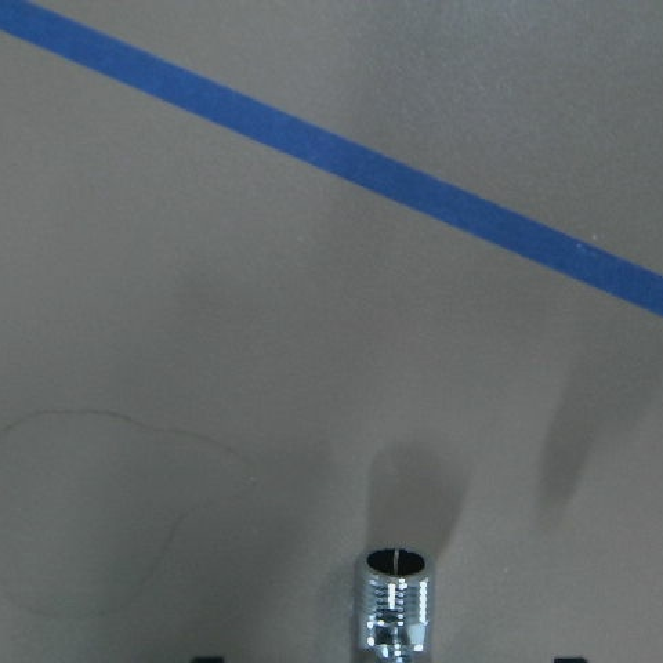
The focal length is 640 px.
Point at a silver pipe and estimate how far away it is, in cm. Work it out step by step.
Position in the image: (398, 601)
Edges: (354, 605), (431, 605)
Size in the image = 431 - 354 = 77 px
Real size ≈ 1.9 cm
Distance from the camera = focal length * real size / size in the image = 640 * 1.9 / 77 = 15.8 cm
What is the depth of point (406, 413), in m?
0.19
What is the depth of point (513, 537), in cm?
19.1
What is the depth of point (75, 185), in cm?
18.0
